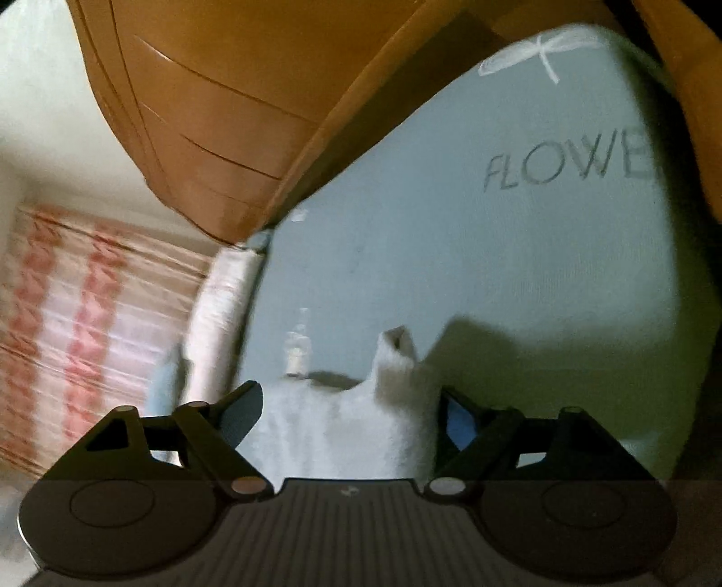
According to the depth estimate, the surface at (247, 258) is 972 mm from the camera.
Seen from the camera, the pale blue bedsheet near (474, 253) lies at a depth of 175 mm.
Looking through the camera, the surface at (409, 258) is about 240 mm away.
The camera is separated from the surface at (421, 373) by 139 mm.
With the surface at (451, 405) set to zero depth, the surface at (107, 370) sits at 1964 mm.
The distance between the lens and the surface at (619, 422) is 81 mm.
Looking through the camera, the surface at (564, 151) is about 123 mm away.
